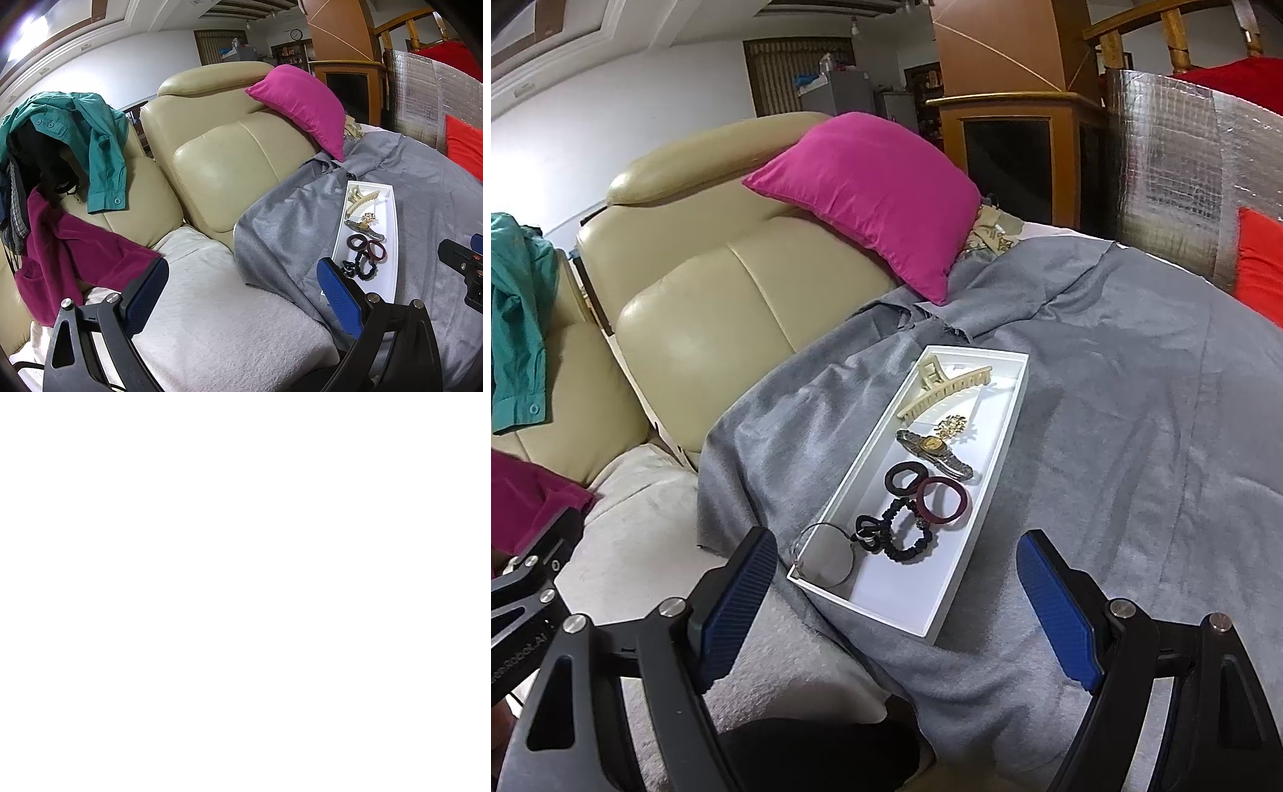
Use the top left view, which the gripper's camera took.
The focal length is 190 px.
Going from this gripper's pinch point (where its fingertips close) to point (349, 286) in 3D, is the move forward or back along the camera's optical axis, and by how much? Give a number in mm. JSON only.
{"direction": "back", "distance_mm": 55}

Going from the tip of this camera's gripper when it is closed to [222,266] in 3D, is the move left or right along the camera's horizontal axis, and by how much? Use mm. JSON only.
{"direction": "left", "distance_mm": 42}

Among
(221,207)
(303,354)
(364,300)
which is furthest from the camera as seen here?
(221,207)

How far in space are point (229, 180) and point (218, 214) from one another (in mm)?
98

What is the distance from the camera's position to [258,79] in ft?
2.010

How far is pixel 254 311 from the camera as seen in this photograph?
301mm

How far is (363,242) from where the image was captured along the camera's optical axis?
332mm

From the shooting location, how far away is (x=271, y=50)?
393.8 centimetres

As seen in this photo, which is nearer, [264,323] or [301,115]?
[264,323]

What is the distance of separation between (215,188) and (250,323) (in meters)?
0.348

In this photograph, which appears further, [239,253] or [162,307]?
[239,253]

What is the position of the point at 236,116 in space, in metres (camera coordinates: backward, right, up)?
(-0.601, -0.018, 0.321)

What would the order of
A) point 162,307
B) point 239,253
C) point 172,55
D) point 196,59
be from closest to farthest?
point 162,307 < point 239,253 < point 172,55 < point 196,59

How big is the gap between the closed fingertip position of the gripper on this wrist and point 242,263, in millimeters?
289

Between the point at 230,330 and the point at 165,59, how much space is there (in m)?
4.420

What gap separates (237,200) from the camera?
508 mm

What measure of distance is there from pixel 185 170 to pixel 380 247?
1.719 feet

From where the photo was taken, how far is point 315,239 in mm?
386

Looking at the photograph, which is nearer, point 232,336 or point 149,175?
point 232,336

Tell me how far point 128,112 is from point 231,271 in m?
2.157

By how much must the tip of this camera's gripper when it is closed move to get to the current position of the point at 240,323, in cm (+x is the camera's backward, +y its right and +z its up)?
(-14.9, -0.2, -16.9)

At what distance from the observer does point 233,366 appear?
8.47 inches

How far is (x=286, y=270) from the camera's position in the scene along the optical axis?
372 mm

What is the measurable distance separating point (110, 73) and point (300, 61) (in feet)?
14.711

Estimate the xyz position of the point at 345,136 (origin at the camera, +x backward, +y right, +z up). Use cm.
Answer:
(-65.0, 43.5, 30.1)

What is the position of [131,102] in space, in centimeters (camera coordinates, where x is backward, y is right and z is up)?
(-276.9, -215.1, 206.9)

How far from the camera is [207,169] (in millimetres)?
494
